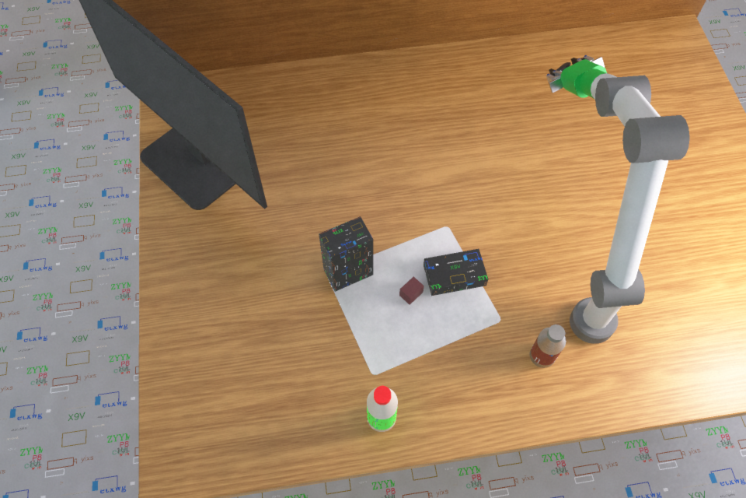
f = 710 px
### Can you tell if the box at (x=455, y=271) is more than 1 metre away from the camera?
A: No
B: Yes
B

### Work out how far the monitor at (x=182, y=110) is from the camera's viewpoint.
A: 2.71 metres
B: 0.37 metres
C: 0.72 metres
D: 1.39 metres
D

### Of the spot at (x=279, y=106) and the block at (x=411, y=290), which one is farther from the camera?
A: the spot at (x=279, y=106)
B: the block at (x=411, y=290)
A

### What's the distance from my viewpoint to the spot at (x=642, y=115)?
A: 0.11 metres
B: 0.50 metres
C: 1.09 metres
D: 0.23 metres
C

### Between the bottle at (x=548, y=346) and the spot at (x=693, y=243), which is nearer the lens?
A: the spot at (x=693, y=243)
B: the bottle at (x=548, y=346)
B

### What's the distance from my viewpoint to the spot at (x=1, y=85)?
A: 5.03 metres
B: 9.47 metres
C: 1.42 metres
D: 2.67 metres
D

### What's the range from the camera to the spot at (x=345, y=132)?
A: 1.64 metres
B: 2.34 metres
A

